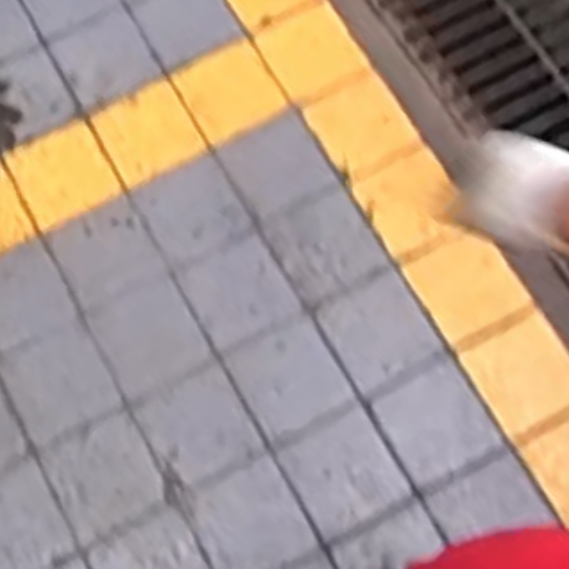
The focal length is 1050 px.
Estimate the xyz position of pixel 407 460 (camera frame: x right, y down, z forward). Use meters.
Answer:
(0.171, 0.250, 1.560)

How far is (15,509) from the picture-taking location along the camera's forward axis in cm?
149.0

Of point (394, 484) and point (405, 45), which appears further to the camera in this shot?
point (405, 45)

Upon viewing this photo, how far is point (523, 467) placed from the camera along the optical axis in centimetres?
157.1

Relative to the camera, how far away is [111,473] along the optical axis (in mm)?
1515

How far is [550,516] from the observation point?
1.542 meters

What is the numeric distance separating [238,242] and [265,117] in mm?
212

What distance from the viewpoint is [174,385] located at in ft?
5.115

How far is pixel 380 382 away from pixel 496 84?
22.16 inches

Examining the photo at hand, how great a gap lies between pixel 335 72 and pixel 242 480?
65.9 cm

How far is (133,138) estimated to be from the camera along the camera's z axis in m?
1.664

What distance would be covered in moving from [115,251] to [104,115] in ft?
0.767

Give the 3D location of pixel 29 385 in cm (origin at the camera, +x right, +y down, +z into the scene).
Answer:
(-37.8, 15.1, 153.7)

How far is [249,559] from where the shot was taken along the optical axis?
150.3 cm

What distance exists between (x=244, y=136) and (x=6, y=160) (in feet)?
1.247

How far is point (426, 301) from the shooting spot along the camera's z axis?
1.629 meters

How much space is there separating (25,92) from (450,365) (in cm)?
79.0

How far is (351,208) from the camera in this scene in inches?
65.42

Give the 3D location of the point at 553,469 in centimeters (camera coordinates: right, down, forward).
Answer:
(37.2, 25.8, 156.5)
